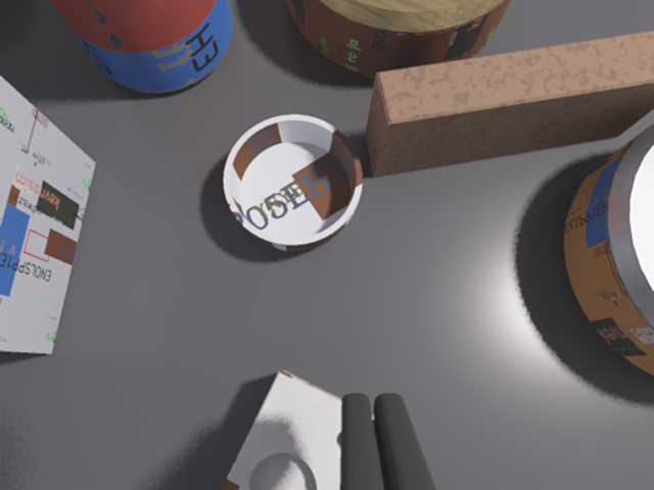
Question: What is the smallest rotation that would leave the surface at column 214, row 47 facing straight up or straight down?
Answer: ~90 deg.

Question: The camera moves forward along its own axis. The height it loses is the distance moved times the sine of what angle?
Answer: ~76 deg.

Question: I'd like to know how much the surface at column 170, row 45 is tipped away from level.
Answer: ~90 deg.

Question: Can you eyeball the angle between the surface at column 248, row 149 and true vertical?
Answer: ~4 deg.

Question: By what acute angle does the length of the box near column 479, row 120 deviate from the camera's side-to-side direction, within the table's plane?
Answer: ~10 deg.

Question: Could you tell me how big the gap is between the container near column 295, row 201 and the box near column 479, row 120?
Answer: ~0.6 centimetres.

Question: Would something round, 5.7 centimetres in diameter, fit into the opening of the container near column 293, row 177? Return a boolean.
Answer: False

